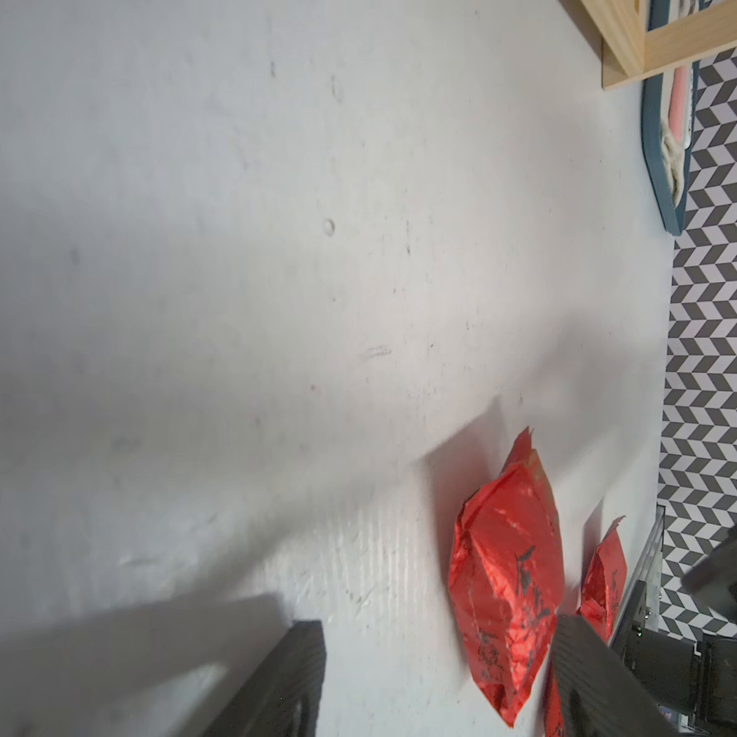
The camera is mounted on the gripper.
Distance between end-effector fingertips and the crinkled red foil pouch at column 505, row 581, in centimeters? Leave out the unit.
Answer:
4.6
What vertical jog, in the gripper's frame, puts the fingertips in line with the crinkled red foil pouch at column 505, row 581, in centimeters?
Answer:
down 2.1
